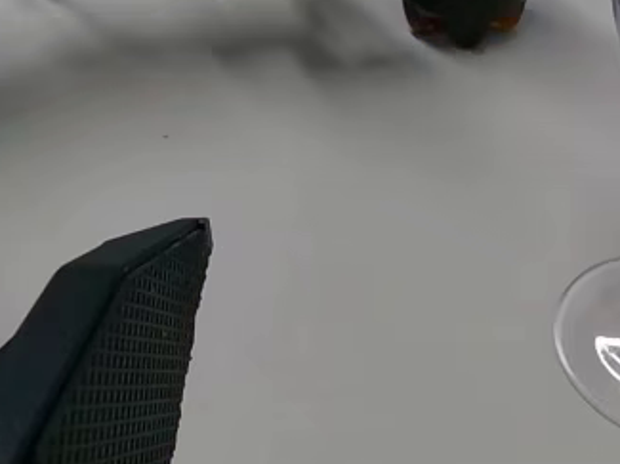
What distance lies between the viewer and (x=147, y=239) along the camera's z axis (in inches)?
3.62

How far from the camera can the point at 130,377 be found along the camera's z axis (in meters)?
0.077

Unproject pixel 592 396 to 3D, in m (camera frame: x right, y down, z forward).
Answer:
(0.085, 0.050, 0.224)

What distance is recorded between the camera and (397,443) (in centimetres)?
22.3

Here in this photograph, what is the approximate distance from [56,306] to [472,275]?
8.06 inches

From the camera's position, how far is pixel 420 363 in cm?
24.1

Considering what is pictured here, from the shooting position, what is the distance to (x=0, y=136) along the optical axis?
13.73 inches

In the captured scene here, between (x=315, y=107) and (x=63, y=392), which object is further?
(x=315, y=107)

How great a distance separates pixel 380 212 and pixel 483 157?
0.173 feet

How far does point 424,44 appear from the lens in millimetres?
366

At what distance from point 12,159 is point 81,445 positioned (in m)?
0.295

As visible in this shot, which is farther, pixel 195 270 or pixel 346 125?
pixel 346 125

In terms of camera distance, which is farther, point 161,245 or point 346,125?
point 346,125

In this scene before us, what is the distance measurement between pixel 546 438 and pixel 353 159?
139 millimetres

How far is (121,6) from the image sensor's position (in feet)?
1.390

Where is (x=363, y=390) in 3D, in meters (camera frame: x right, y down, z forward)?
(0.017, 0.049, 0.237)

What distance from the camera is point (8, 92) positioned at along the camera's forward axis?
374mm

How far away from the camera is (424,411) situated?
9.01 inches

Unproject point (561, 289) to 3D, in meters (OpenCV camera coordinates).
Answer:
(0.086, 0.020, 0.254)

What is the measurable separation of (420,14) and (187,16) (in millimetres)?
132

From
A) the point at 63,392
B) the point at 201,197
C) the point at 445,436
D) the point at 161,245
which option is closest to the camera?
the point at 63,392

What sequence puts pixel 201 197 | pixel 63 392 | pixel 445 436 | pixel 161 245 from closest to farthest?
pixel 63 392
pixel 161 245
pixel 445 436
pixel 201 197
